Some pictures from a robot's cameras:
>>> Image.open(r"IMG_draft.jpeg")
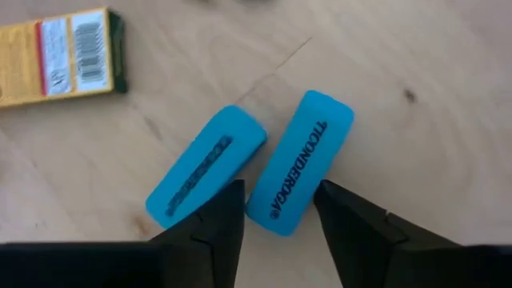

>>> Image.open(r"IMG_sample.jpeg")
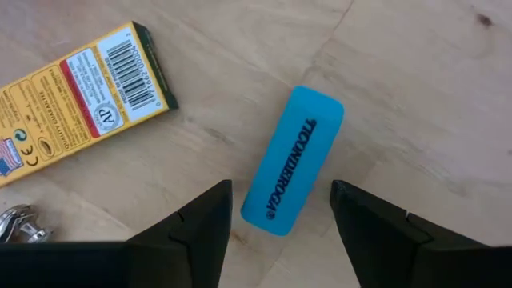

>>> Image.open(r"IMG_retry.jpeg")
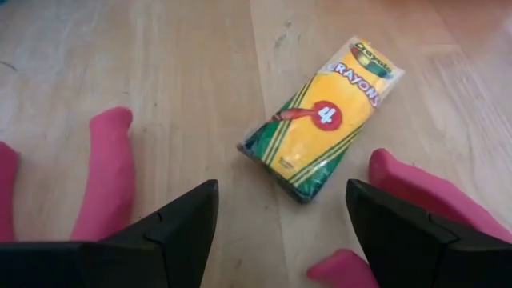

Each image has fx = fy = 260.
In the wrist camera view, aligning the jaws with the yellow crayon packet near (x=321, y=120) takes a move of 0.017 m right and 0.026 m up.
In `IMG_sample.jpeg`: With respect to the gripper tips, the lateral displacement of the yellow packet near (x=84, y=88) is 0.080 m left.
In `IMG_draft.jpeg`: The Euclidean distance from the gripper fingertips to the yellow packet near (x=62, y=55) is 0.097 m.
